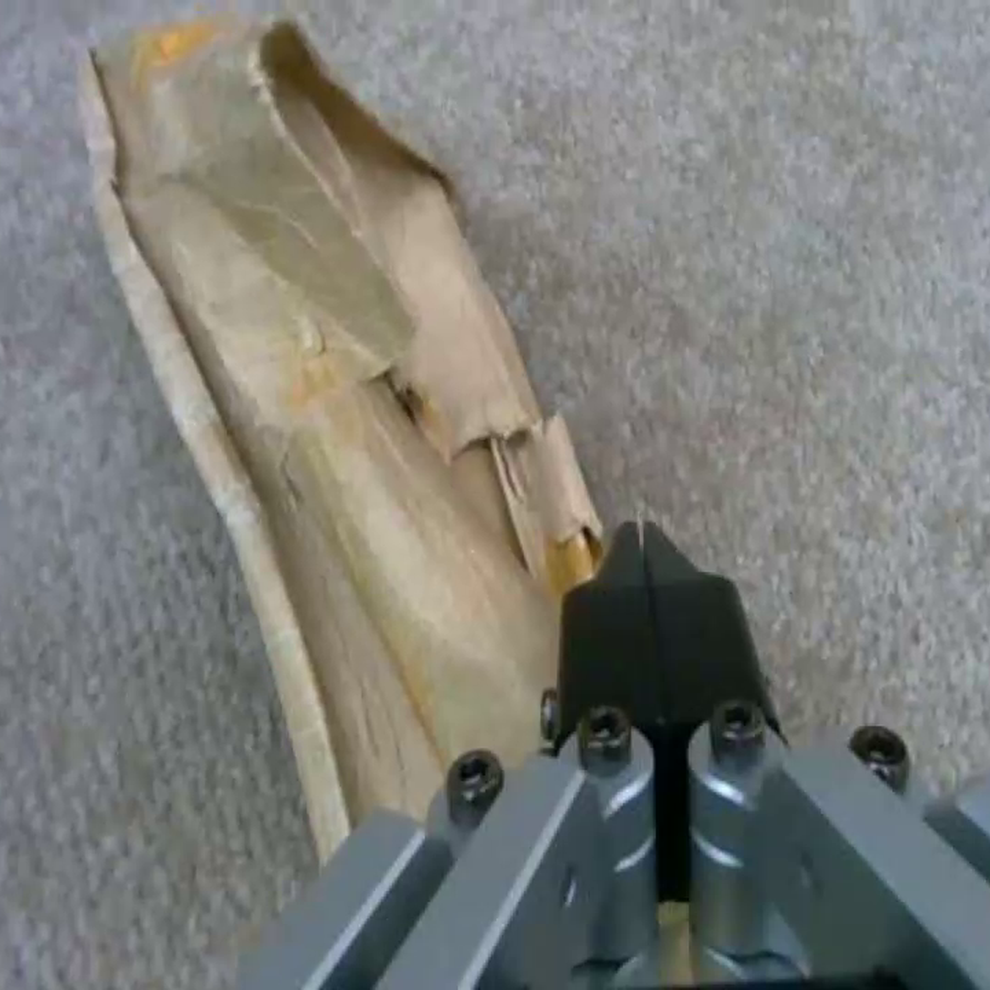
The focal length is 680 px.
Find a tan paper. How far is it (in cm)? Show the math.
Location: (404, 503)
Opposite edges: (194, 459), (514, 346)
Span in pixels = √((514 − 194)² + (459 − 346)²) = 339 px
Actual span ≈ 6.1 cm
Distance from the camera = focal length × actual span / span in pixels = 680 × 6.1 / 339 = 12.2 cm
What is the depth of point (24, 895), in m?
0.111
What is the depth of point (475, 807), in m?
0.085
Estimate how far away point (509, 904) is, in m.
0.066
